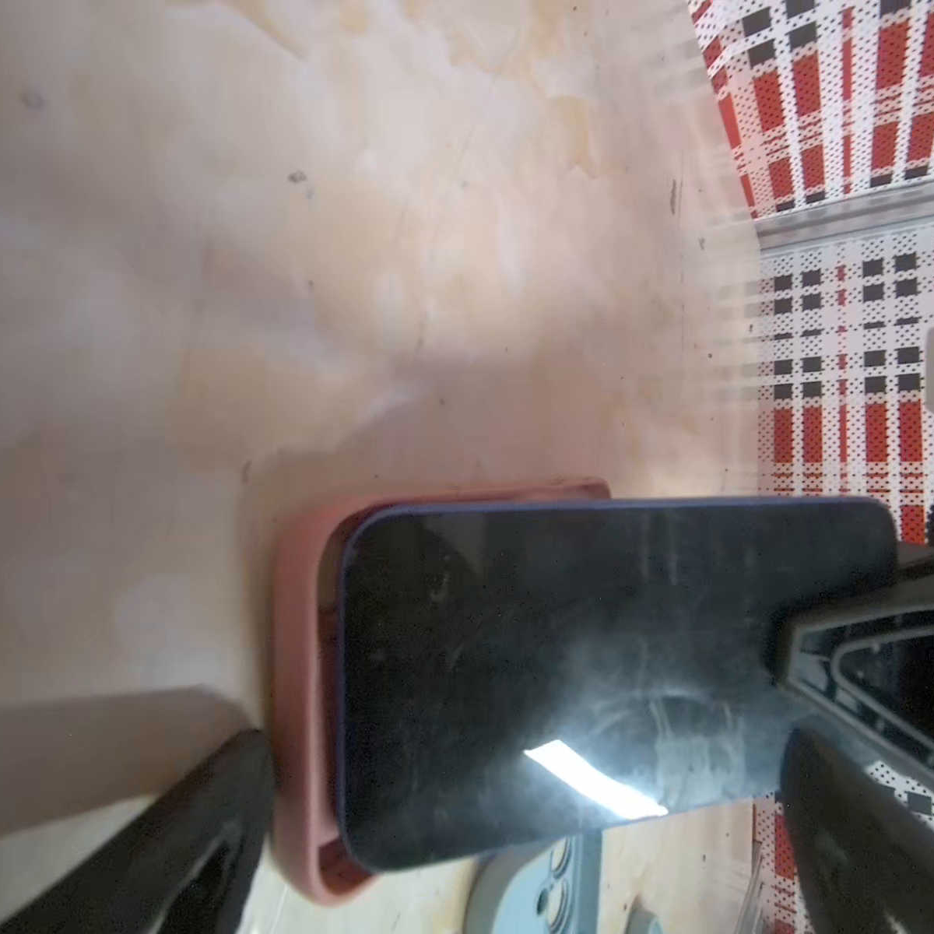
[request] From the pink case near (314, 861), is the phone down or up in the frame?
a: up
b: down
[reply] a: up
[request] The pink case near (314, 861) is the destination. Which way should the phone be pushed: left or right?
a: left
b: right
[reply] a: left
